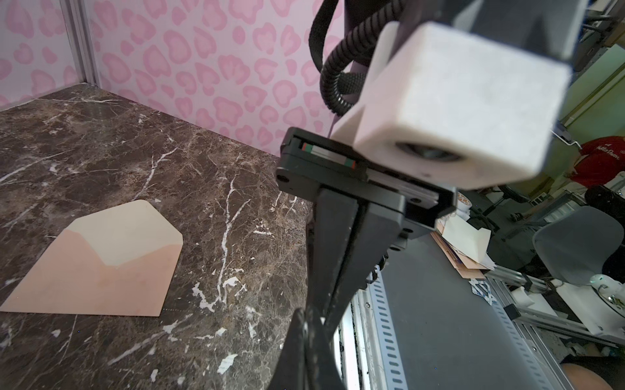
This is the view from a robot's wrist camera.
Judge whether the envelope @ (101, 270) lies more than 50 cm away from the camera. no
Tell which is farther away: the spot at pixel (155, 124) or the spot at pixel (328, 236). spot at pixel (155, 124)
What's the camera depth reading for the spot at pixel (441, 146)? Report lengths in cm. Leave out the unit. 4.4
So how far away from us is the spot at pixel (392, 211) in this picture? Report lengths in cm. Leave out the unit. 11.0
nearer the camera? the spot at pixel (88, 33) or the spot at pixel (202, 339) spot at pixel (202, 339)
How far does the envelope @ (101, 270) sit from the spot at pixel (202, 339)? Report lengths in cm. Leave out the unit. 17.1
